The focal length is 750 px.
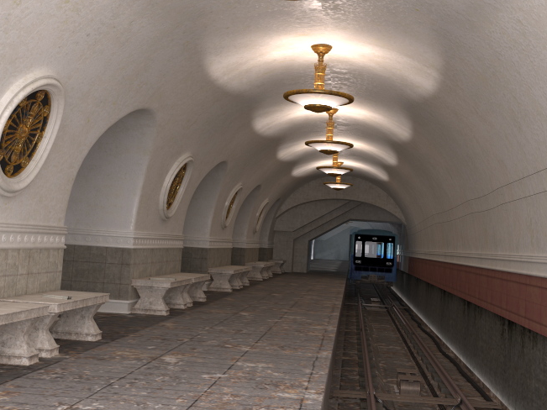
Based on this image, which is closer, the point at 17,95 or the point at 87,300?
the point at 17,95

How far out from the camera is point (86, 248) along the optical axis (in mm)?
11401

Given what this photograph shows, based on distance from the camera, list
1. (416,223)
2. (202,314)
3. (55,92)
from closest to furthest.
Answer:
1. (55,92)
2. (202,314)
3. (416,223)

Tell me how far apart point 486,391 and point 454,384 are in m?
1.15

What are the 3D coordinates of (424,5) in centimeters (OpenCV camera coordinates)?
(159, -210, 773)

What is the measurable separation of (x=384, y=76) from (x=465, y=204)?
3.93m

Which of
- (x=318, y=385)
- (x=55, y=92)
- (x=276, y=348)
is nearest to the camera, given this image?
(x=318, y=385)

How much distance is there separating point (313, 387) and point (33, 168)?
137 inches

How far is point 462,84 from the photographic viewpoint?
9.41 meters

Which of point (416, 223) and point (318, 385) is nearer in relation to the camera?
point (318, 385)

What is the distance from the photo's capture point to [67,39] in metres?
6.88

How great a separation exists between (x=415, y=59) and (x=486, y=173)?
8.21 feet

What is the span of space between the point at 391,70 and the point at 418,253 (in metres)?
15.5

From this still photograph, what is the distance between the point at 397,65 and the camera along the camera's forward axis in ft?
34.6

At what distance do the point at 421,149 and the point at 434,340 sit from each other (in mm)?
5364

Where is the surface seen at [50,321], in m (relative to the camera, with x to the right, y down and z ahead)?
(-2.09, 1.09, 7.12)

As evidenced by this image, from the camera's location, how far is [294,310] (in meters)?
13.4

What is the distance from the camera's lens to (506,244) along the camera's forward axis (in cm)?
1097

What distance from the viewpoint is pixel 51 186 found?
8.11m

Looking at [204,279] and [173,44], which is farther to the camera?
[204,279]

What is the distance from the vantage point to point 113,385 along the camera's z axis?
19.4 feet

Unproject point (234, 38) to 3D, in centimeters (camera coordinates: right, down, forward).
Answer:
(-50, -215, 952)

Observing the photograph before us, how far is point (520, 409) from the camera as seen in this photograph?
10.1 metres
